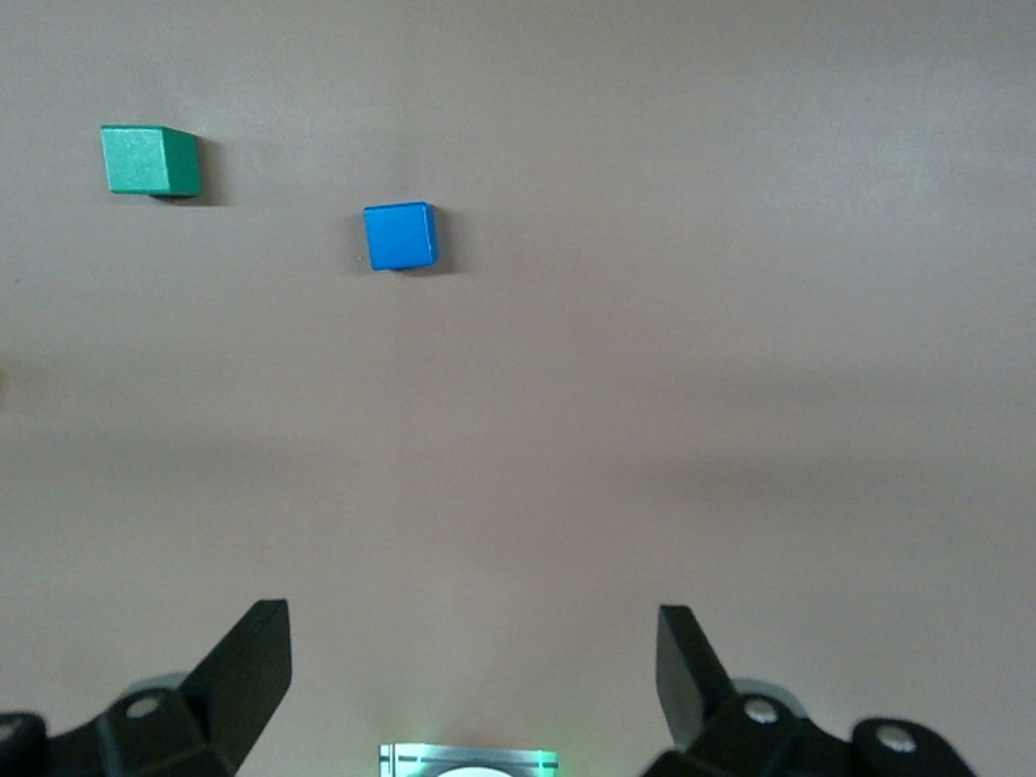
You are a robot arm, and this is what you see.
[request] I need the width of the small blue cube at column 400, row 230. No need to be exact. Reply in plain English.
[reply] Around 53 millimeters across.
